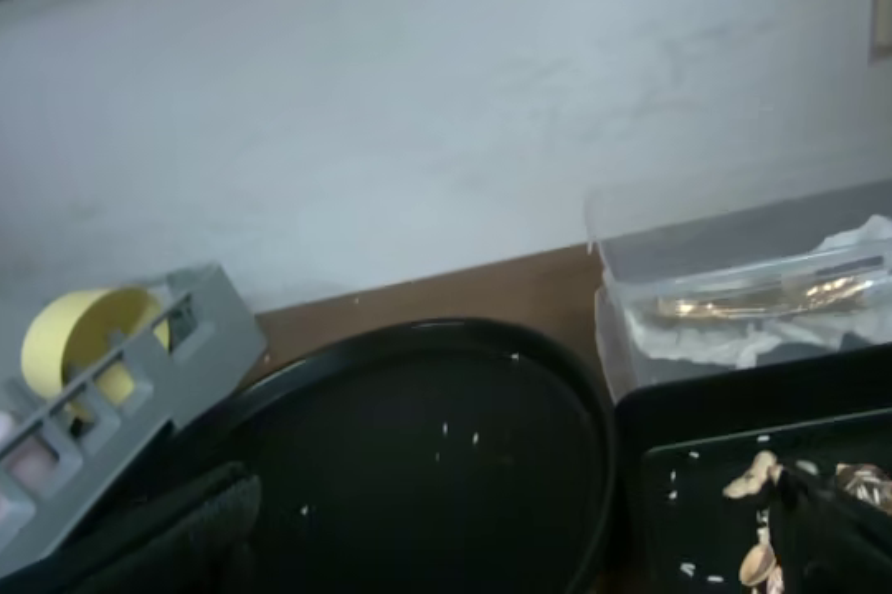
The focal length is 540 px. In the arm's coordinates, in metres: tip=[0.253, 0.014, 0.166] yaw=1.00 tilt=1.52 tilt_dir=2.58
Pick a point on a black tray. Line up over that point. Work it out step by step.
Black tray: at (835, 403)
Spot straight below the gripper: below the image
Offset right in the image ≈ 0.151 m
Offset up in the image ≈ 0.180 m
Image right, in the arm's axes = (cos(yaw), sin(yaw)) = (cos(1.00), sin(1.00)) = (0.540, 0.841)
Image up, in the arm's axes = (-sin(yaw), cos(yaw)) = (-0.841, 0.540)
Move = offset right · image right + offset up · image up = 0.151 · (0.540, 0.841) + 0.180 · (-0.841, 0.540) = (-0.070, 0.224) m
New position = tip + move = (0.253, 0.014) + (-0.070, 0.224) = (0.183, 0.238) m
Length of the move = √((-0.070)² + 0.224²) = 0.235 m
Lined up already (within 0.02 m)? 0.235 ≥ 0.02, so no
